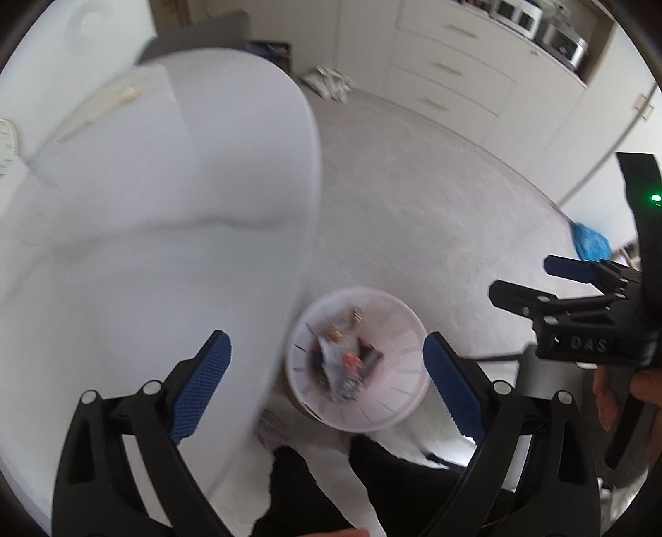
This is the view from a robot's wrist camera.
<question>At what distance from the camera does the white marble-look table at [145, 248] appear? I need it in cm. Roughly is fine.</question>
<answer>22 cm</answer>
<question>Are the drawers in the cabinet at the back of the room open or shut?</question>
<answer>Shut</answer>
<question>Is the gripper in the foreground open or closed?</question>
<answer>Open</answer>
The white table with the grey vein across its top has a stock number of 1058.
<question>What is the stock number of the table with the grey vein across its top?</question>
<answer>The table's stock number is 1058.</answer>
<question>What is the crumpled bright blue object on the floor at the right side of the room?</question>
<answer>A blue plastic bag</answer>
